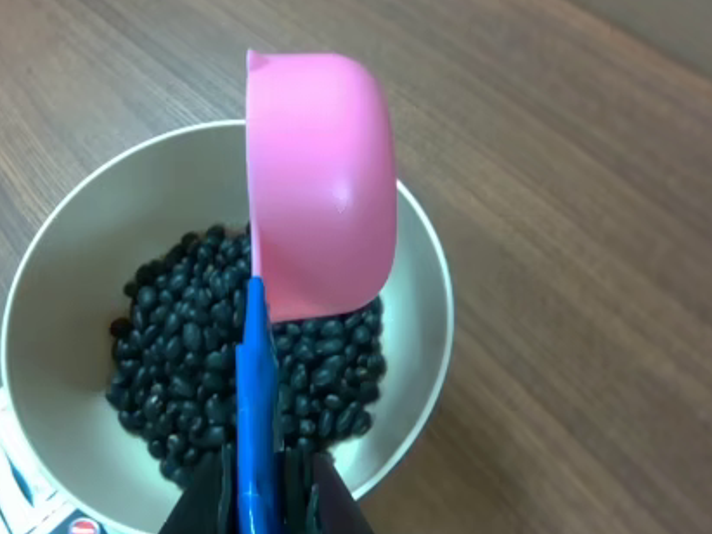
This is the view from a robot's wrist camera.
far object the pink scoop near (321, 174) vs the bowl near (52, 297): the bowl
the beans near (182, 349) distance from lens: 23.1 centimeters
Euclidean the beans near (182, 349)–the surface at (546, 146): 24.9 centimeters
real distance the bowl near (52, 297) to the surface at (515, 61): 32.1 centimeters
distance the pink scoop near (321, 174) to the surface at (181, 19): 36.6 centimeters
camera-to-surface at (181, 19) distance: 41.8 centimeters
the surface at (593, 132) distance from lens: 36.2 centimeters
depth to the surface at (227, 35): 40.8 centimeters
